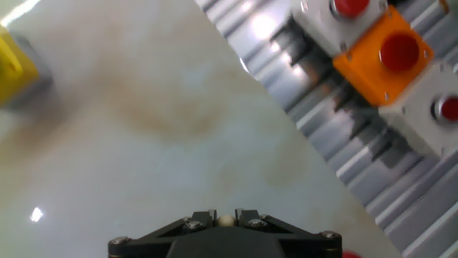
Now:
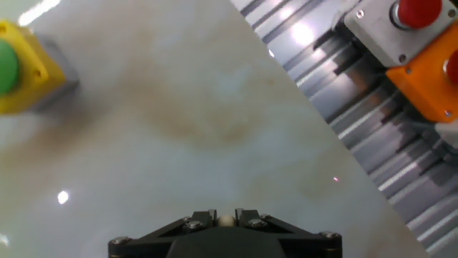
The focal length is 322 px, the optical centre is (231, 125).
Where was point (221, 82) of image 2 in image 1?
[185, 77]
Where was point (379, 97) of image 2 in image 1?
[330, 87]
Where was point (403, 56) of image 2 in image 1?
[344, 45]
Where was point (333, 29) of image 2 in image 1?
[284, 23]
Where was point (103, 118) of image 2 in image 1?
[75, 113]
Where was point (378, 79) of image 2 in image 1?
[328, 69]
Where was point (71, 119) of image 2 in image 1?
[45, 114]
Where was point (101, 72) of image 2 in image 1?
[72, 70]
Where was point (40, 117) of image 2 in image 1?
[15, 113]
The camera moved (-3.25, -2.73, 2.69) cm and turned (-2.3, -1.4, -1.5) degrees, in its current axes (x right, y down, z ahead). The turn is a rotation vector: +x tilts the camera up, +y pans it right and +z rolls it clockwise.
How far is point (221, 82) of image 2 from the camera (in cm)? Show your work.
Same point in image 1: (185, 77)
Lens distortion: small
Without the rotation = (185, 77) rotated by (2.3, 1.4, 1.5) degrees = (194, 63)
Parallax in x = 194 - 221 = -27 px
Pixels from centre = 194 - 231 = -37 px
Depth = (focal length · move right - pixels from centre · move ahead) / parallax = (322 · (-3.25) - (-37) · 2.69) / (-27) = (-1046.5 - (-99.53)) / (-27) = -946.97 / (-27) = 35.1 cm
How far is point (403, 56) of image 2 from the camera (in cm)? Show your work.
Same point in image 1: (344, 45)
Lens distortion: small
Without the rotation = (344, 45) rotated by (2.3, 1.4, 1.5) degrees = (356, 33)
Parallax in x = 356 - 403 = -47 px
Pixels from centre = 356 - 231 = 125 px
Depth = (focal length · move right - pixels from centre · move ahead) / parallax = (322 · (-3.25) - 125 · 2.69) / (-47) = (-1046.5 - 336.25) / (-47) = -1382.75 / (-47) = 29.4 cm
